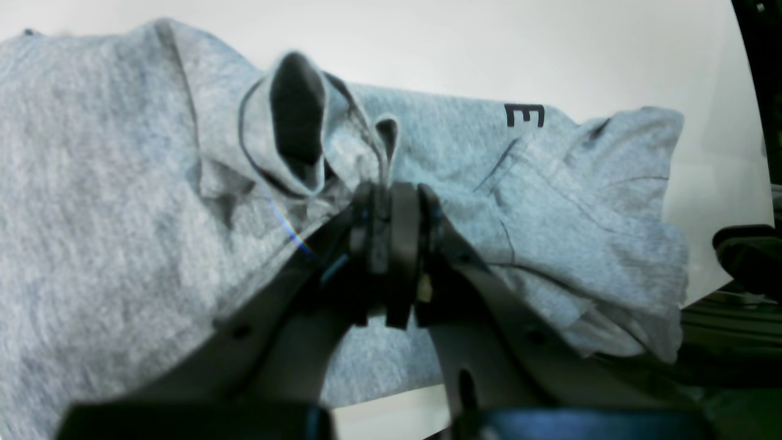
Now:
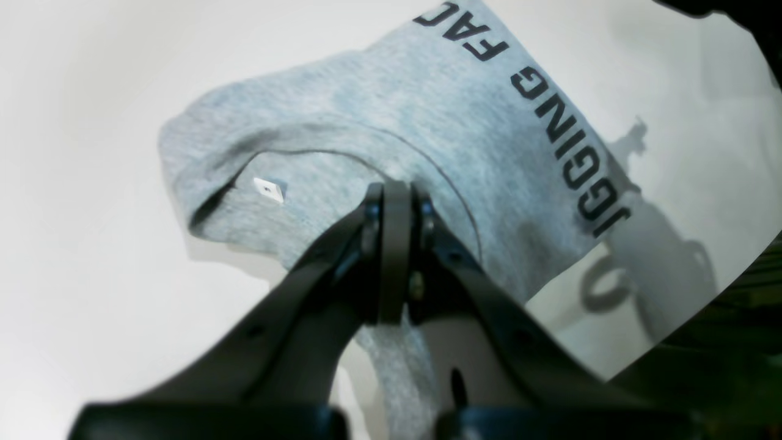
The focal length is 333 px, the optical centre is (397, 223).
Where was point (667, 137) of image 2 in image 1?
[675, 192]
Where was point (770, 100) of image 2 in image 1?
[758, 185]
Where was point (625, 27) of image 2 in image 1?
[673, 83]
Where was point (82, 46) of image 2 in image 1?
out of view
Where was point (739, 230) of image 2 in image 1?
[701, 287]
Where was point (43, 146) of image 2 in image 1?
[145, 23]
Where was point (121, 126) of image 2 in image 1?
[226, 28]
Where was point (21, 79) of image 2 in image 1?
out of view
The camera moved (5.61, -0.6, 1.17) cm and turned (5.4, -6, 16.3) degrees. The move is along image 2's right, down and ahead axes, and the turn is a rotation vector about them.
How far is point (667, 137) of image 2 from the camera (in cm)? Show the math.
Match in image 1: (675, 192)
Lens distortion: small
Corrected for the turn = (675, 192) rotated by (-5.4, 6, -16.3) degrees = (716, 134)
Shift in x = 716 - 667 = 49 px
Pixels from centre = 716 - 397 = 319 px
Depth = (focal length * move right - pixels from centre * move ahead) / shift = (333 * 5.61 - 319 * 1.17) / 49 = (1868.13 - 373.23) / 49 = 1494.9 / 49 = 30.5 cm
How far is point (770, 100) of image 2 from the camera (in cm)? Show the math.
Match in image 1: (758, 185)
Lens distortion: too large to triangulate
Estimated depth: about 37.1 cm
